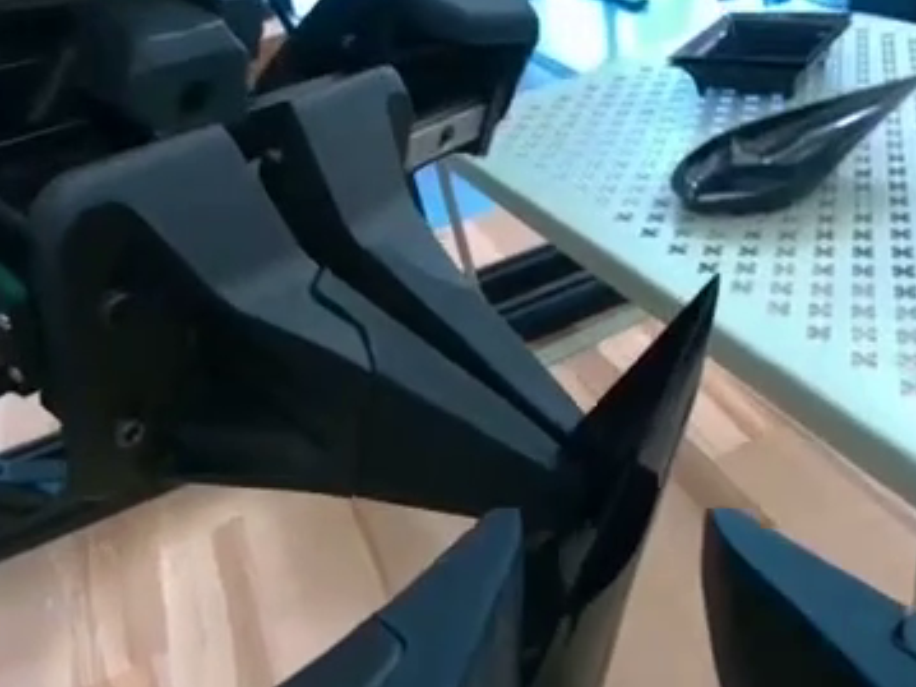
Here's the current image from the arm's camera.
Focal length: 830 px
> remaining end effector advance to the leaf-shaped plate seen at 639,443 (millimetres)?
6 mm
> Determine, in the wrist camera frame, whether the TCP must shift up or down to point straight at the leaf-shaped plate seen at 639,443.
up
